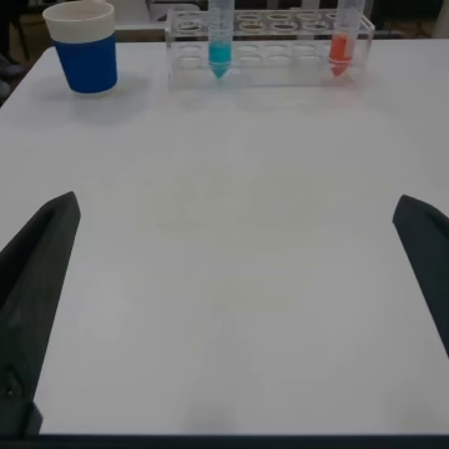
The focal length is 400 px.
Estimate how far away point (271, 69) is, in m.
0.516
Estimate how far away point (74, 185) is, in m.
0.361
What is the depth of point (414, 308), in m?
0.263
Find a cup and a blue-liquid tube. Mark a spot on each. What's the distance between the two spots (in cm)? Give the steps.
Cup: at (85, 61), depth ≈ 44.5 cm
Blue-liquid tube: at (221, 18), depth ≈ 44.6 cm
Offset in the image plane ≈ 15.9 cm
Depth offset = 44.6 - 44.5 = 0.1 cm
Total distance = √(offset in the image plane² + depth offset²) = √(15.9² + 0.1²) = 15.9 cm
